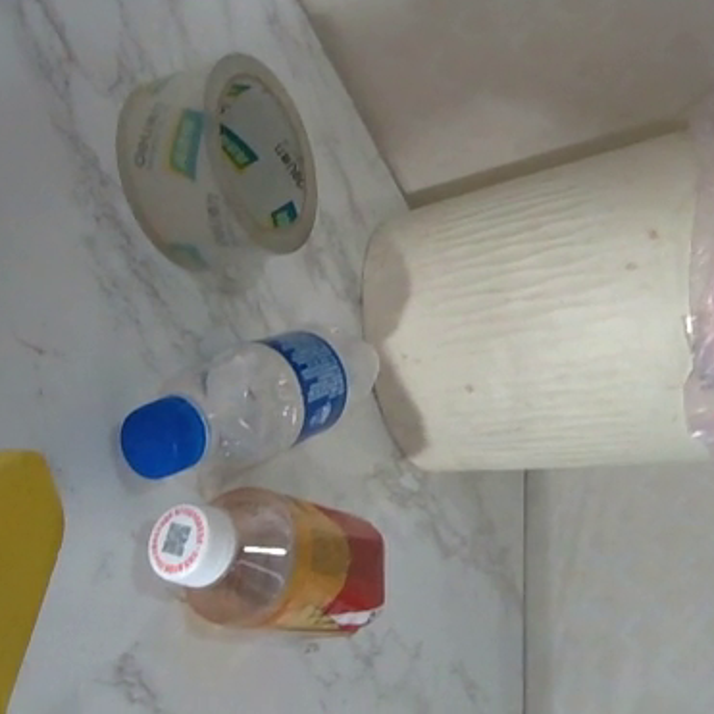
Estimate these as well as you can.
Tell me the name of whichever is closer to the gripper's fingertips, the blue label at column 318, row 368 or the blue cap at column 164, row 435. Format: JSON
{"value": "blue cap"}
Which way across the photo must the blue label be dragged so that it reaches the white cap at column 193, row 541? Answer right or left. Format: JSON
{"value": "left"}
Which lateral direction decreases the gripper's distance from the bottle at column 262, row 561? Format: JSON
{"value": "left"}
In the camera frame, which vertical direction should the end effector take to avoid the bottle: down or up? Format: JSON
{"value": "up"}
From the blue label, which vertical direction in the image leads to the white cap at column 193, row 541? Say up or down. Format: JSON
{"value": "down"}
